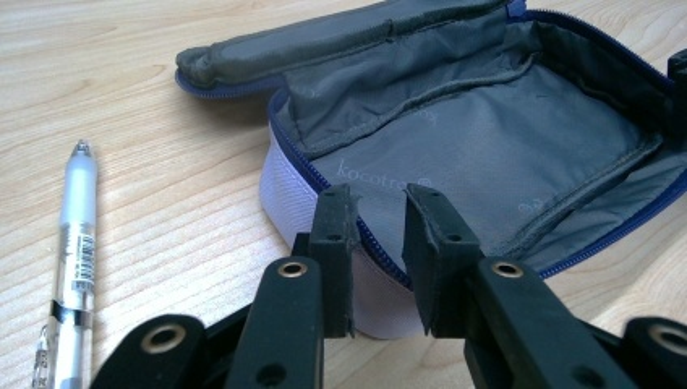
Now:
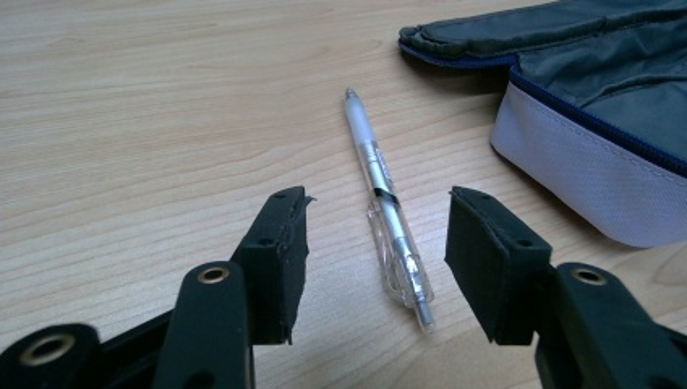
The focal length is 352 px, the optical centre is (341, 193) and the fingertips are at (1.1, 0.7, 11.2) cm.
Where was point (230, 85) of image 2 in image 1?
out of view
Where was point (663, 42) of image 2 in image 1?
[473, 41]
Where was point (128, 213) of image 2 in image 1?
out of view
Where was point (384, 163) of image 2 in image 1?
[80, 256]
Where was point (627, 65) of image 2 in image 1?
[439, 70]
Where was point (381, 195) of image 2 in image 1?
[57, 312]
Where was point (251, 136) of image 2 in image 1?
out of view
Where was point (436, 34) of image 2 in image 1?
[218, 55]
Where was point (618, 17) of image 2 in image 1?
[407, 18]
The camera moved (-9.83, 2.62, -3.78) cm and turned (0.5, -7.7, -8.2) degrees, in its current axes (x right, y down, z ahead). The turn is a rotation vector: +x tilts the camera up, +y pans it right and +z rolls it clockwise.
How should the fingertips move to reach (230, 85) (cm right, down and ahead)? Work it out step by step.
Same point in image 1: out of view, so can't triangulate
Depth: about 22.4 cm
Right of the camera = (x - centre x) * depth / focal length = (230 - 341) * 22.4 / 352 = -7.1 cm
Down from the camera = (y - centre y) * depth / focal length = (85 - 193) * 22.4 / 352 = -6.9 cm
From the fingertips = (right, down, depth) - fingertips = (-7.1, -6.9, 22.4) - (1.1, 0.7, 11.2) = (-8.2, -7.6, 11.2) cm
Between the fingers? no
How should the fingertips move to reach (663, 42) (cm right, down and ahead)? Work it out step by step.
Same point in image 1: (473, 41)
Lens distortion: small
With the camera's turn undone = (473, 41) rotated by (-0.5, 7.7, 8.2) degrees = (552, 60)
Shift in x = 552 - 663 = -111 px
Pixels from centre = 552 - 341 = 211 px
Depth = (focal length * move right - pixels from centre * move ahead) / shift = (352 * (-9.83) - 211 * (-3.78)) / (-111) = (-3460.16 - (-797.58)) / (-111) = -2662.58 / (-111) = 24.0 cm
Right of the camera: about 22.1 cm
Down from the camera: about -10.4 cm
From the fingertips = (right, down, depth) - fingertips = (22.1, -10.4, 24.0) - (1.1, 0.7, 11.2) = (21.0, -11.1, 12.8) cm
Between the fingers? no
